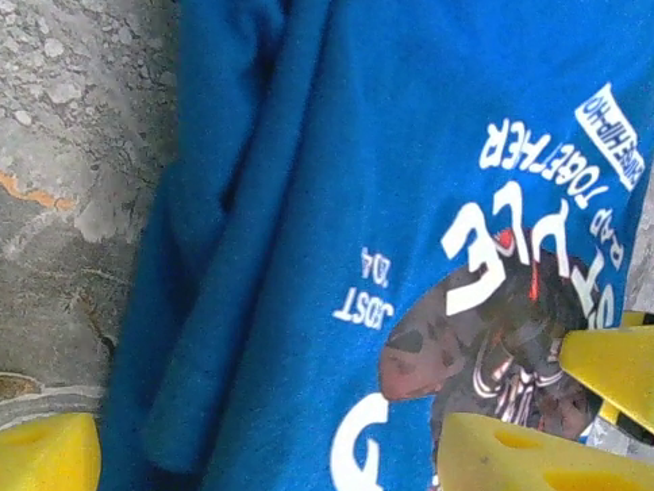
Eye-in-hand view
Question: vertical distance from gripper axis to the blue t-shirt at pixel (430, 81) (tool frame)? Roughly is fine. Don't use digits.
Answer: five centimetres up

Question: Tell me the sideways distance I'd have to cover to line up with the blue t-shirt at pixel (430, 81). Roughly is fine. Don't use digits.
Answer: four centimetres right

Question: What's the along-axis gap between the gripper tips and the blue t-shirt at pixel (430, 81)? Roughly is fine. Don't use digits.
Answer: six centimetres

